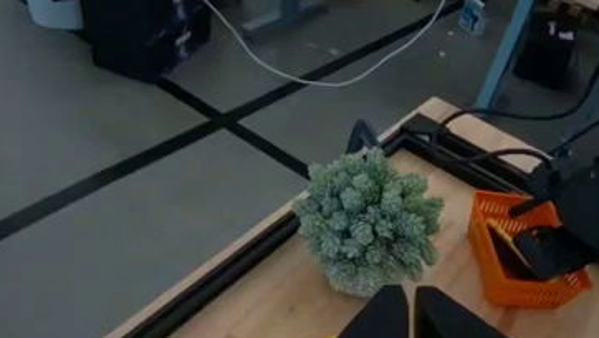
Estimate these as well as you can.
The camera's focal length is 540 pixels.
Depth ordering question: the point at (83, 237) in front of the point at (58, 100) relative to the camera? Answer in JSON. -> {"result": true}
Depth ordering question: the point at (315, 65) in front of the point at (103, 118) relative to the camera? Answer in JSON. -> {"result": false}
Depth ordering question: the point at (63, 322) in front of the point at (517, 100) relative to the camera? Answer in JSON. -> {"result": true}
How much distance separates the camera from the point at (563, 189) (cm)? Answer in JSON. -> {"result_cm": 49}
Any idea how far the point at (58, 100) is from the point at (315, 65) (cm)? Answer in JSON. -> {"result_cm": 119}
